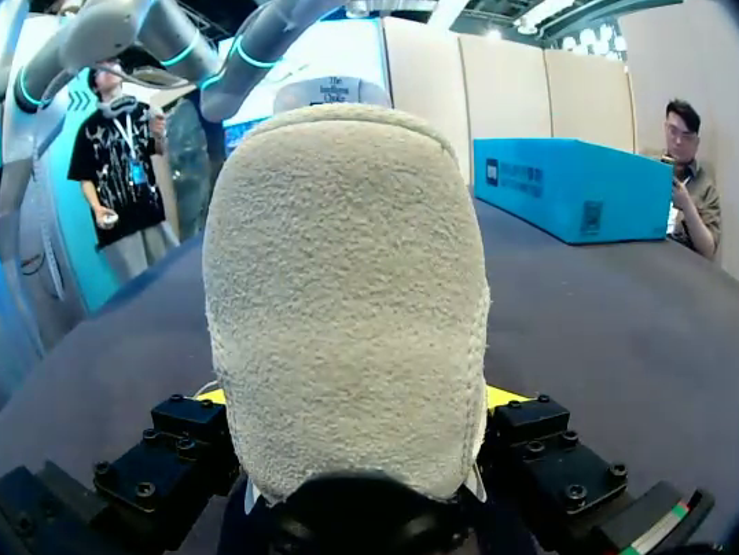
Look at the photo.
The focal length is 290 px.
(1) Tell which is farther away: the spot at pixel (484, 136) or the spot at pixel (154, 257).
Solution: the spot at pixel (484, 136)
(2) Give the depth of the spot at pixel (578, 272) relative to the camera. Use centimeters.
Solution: 24.9 centimeters
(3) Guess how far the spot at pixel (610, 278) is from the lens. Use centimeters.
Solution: 23.1 centimeters
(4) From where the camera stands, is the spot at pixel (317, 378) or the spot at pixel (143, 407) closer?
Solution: the spot at pixel (317, 378)
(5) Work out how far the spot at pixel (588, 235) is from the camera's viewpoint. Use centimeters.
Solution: 31.5 centimeters
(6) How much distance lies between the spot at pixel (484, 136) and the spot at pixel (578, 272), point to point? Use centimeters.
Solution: 208.3 centimeters
